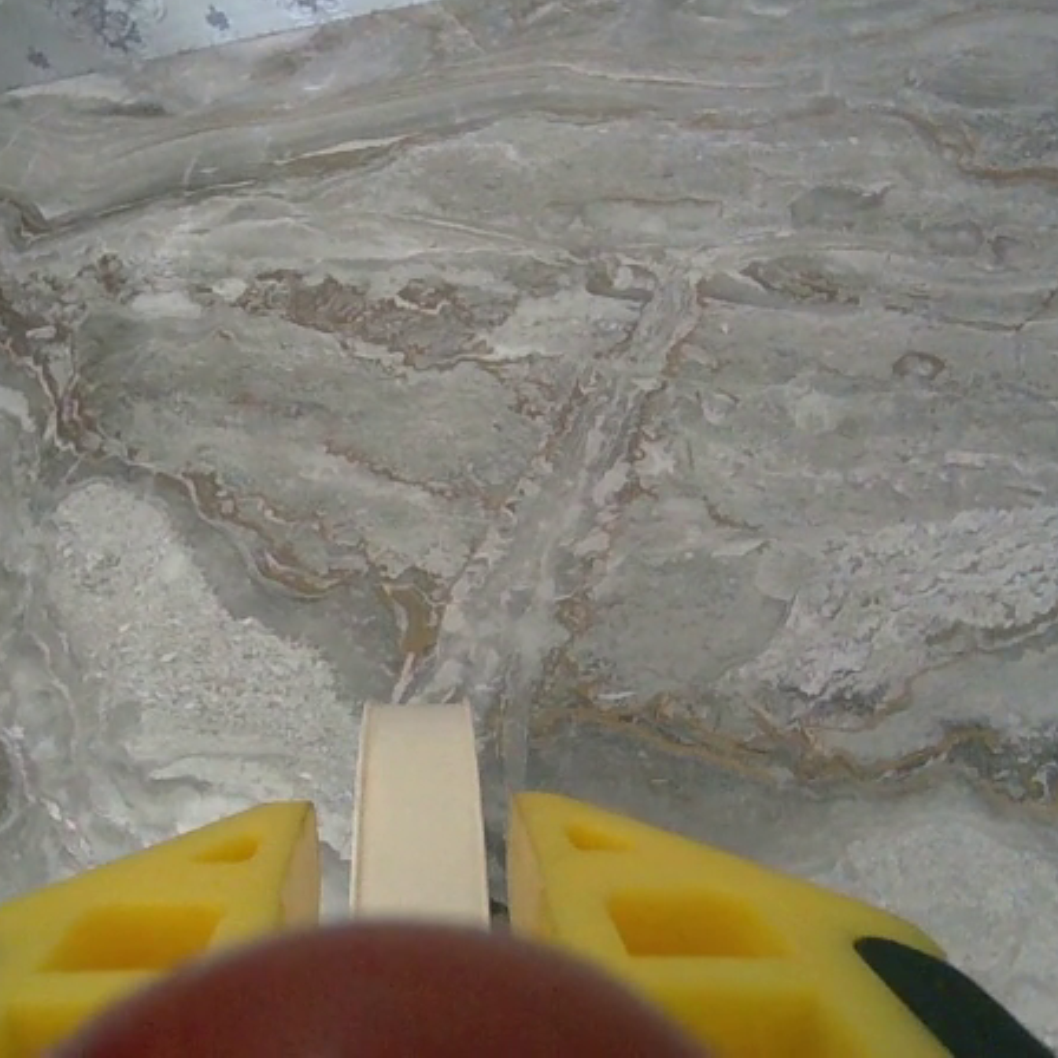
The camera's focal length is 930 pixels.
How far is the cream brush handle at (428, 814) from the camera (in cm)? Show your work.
True size ≈ 2.3 cm
Opposite edges: (355, 814), (482, 814)
Size in the image = 482 - 355 = 127 px
Distance from the camera = focal length · true size / size in the image = 930 · 2.3 / 127 = 16.8 cm
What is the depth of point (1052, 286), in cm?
29.2
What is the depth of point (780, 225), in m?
0.337
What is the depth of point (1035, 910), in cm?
21.0
